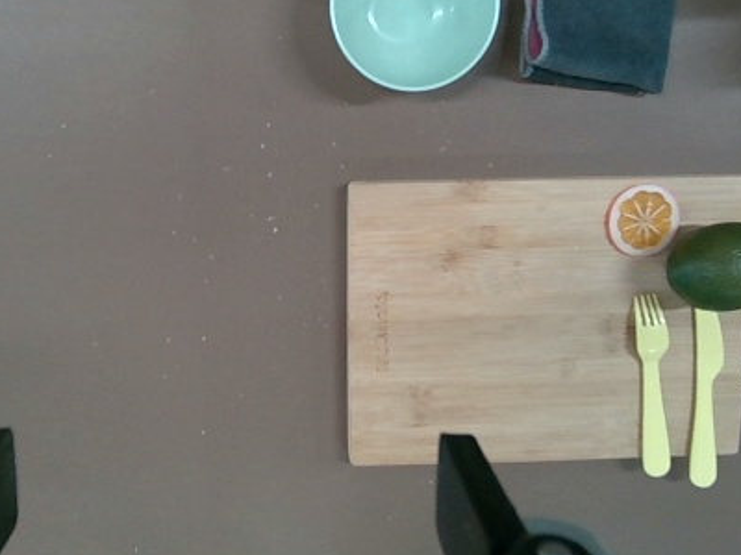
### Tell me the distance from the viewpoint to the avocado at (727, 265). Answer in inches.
Maybe 20.3 inches.

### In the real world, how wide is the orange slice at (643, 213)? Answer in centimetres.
About 5.6 centimetres.

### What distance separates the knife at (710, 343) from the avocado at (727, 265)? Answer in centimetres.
I'd say 9.8 centimetres.

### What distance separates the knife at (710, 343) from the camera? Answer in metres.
Its depth is about 0.578 metres.

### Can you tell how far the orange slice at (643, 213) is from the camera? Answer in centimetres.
The depth is 56.1 centimetres.

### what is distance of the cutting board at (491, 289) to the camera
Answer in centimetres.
It's roughly 57.2 centimetres from the lens.

